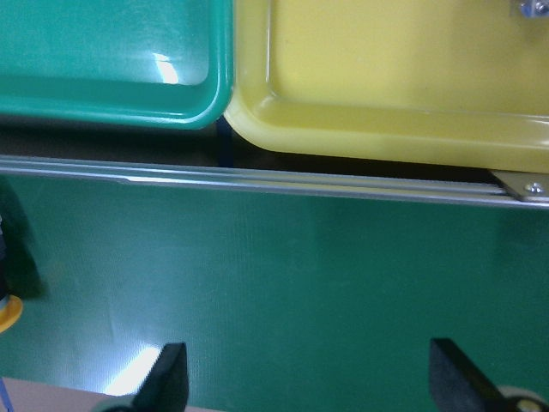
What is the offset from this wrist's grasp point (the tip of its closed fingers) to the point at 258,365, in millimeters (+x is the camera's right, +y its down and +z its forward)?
(-22, 35, 71)

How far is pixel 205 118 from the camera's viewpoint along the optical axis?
0.22 metres

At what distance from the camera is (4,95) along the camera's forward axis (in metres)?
0.24

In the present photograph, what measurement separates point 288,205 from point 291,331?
7.4cm

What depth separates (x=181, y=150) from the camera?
261 millimetres

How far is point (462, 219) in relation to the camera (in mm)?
181

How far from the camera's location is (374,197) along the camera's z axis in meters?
0.18

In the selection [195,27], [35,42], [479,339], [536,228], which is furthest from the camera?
[35,42]

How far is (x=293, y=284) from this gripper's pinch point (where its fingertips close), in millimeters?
51

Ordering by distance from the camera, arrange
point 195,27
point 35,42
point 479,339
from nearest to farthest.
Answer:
point 479,339 → point 195,27 → point 35,42

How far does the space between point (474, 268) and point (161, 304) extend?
166 mm

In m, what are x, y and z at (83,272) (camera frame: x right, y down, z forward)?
(-0.110, 0.038, 0.228)

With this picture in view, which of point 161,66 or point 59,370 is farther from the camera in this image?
point 59,370

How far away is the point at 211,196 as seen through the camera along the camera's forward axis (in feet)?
0.65

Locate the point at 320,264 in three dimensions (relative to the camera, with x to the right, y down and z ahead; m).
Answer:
(0.022, 0.030, 0.201)

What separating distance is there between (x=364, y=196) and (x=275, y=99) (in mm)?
87

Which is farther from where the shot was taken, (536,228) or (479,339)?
(479,339)

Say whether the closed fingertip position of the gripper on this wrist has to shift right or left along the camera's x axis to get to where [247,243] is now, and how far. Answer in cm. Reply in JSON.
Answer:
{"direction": "left", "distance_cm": 2.6}

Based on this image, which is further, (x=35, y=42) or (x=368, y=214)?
(x=35, y=42)

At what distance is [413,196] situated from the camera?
18.0cm

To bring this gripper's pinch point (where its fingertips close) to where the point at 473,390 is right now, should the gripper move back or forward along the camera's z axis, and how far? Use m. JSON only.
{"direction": "back", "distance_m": 0.049}

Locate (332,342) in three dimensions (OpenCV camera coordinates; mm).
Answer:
(31, 75, 218)

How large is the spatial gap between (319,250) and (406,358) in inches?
3.08

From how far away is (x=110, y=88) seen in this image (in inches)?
9.42

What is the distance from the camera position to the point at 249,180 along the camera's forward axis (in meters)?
0.20

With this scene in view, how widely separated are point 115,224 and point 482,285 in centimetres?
18.8

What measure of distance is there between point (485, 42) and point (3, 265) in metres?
0.30
